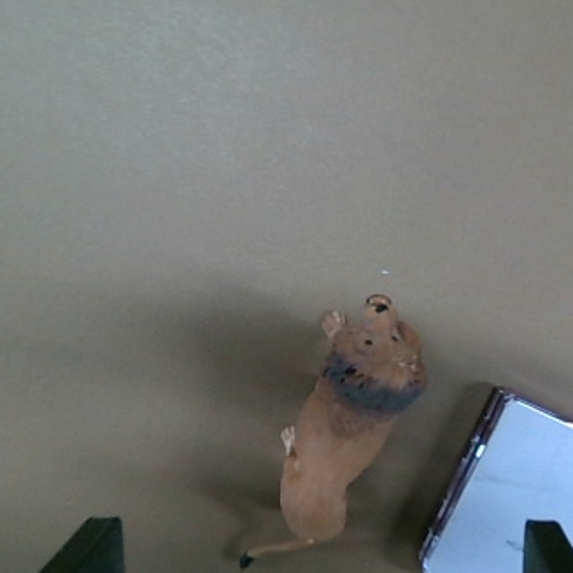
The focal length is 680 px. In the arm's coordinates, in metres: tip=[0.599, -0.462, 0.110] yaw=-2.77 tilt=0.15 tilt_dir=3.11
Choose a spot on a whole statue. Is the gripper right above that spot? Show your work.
Whole statue: at (347, 437)
Going straight down, the gripper lands at: (309, 431)
Error right in the image ≈ 0.012 m
Error up in the image ≈ 0.001 m
Image right, in the arm's axes = (cos(yaw), sin(yaw)) = (cos(-2.77), sin(-2.77)) = (-0.932, -0.363)
Image up, in the arm's axes = (-sin(yaw), cos(yaw)) = (0.363, -0.932)
Move = error right × image right + error up × image up = 0.012 × (-0.932, -0.363) + 0.001 × (0.363, -0.932) = (-0.011, -0.005) m
Goal = tip + move = (0.599, -0.462) + (-0.011, -0.005) = (0.588, -0.467) m
Distance to move = √((-0.011)² + (-0.005)²) = 0.012 m
Lined up (within 0.02 m)? 0.012 < 0.02, so yes
